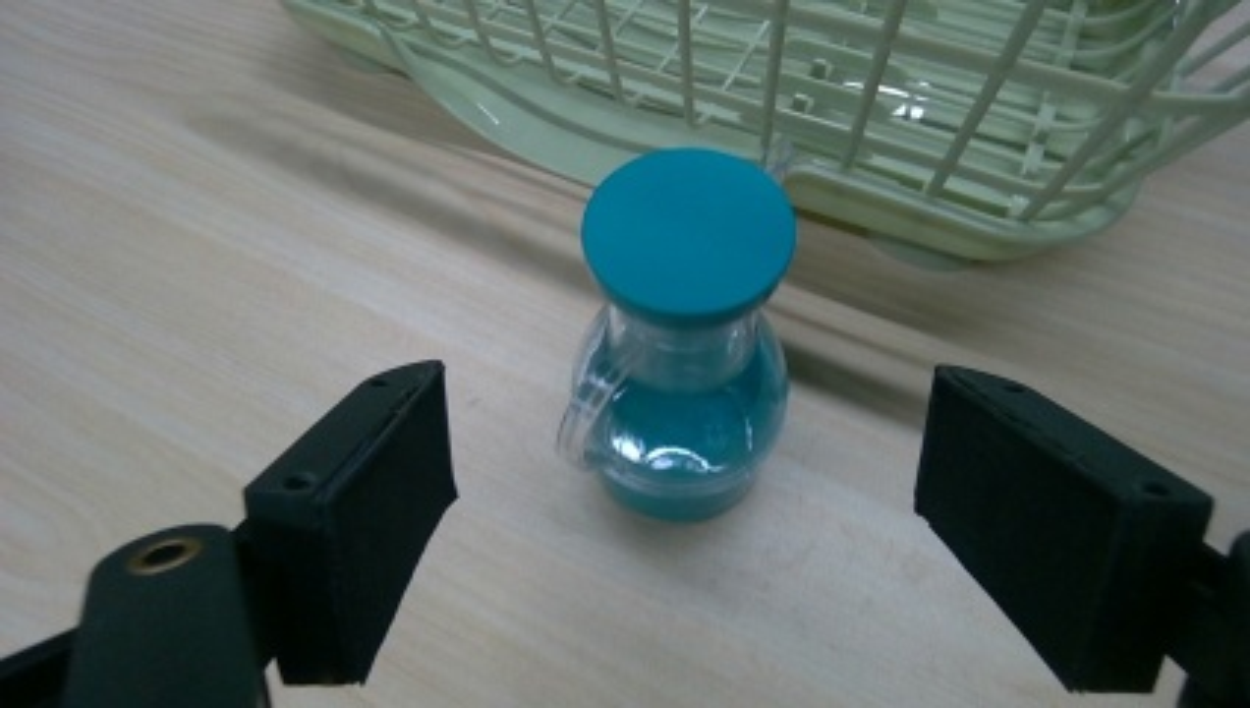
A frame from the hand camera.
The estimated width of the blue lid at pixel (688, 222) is 42 millimeters.
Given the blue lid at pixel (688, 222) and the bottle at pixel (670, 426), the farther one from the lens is the bottle.
